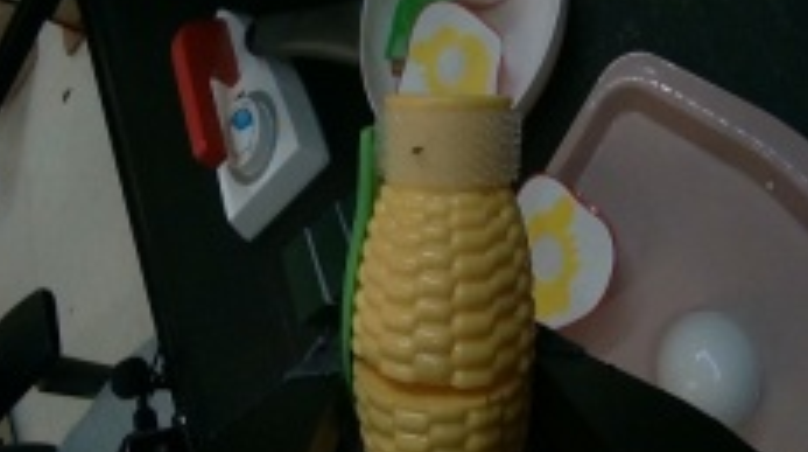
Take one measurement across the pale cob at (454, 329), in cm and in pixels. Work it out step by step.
True size ≈ 3.2 cm
Opposite edges: (355, 329), (533, 329)
Size in pixels = 533 − 355 = 178 px
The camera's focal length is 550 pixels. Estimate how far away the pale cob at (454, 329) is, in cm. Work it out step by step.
Depth = focal length × true size / size in pixels = 550 × 3.2 / 178 = 9.9 cm
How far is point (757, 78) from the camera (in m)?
0.23
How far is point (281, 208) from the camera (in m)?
0.36
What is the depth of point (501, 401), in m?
0.09
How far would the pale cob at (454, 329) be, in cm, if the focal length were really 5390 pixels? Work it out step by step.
Depth = focal length × true size / size in pixels = 5390 × 3.2 / 178 = 96.9 cm
